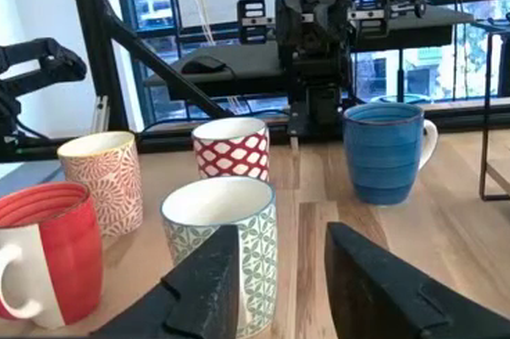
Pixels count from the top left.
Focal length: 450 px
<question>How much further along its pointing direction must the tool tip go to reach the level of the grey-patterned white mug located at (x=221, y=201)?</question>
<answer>about 9.4 in</answer>
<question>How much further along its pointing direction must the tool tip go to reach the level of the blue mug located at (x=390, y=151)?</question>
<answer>about 14.0 in</answer>
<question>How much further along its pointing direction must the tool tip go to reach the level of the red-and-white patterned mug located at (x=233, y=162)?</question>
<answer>about 13.9 in</answer>
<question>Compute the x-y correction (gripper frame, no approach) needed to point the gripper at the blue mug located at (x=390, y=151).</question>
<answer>5.8 in to the right; 3.9 in down</answer>
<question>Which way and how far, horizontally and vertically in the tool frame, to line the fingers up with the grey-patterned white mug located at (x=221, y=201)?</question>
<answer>1.0 in to the left; 4.0 in down</answer>
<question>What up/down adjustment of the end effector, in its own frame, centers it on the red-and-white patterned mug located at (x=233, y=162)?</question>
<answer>4.3 in down</answer>
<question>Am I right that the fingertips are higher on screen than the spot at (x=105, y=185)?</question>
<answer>no</answer>
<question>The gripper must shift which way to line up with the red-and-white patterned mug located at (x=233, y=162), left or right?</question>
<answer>left</answer>
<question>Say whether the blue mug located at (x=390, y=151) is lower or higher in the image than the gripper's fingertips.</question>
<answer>higher</answer>
